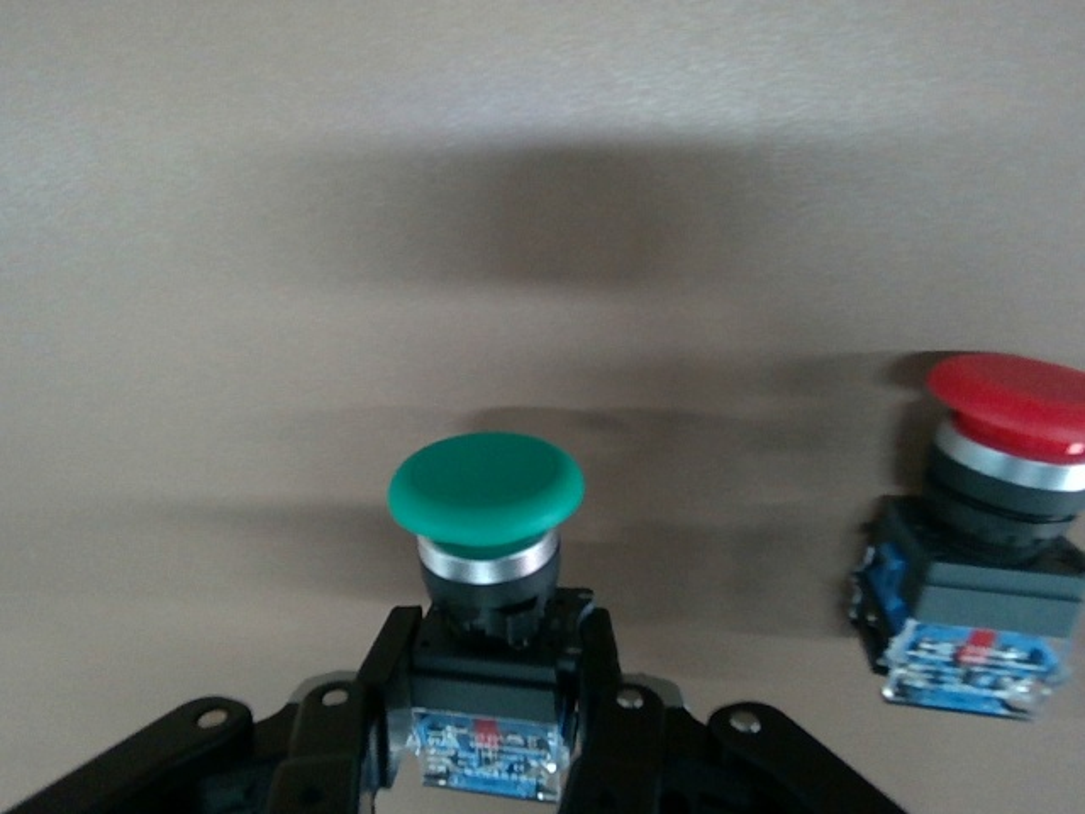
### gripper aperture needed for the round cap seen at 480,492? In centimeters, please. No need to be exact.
4 cm

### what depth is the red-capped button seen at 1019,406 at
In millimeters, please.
124 mm

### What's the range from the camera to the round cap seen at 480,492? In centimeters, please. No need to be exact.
13 cm

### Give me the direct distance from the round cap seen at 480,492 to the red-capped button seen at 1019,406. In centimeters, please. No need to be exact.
10 cm

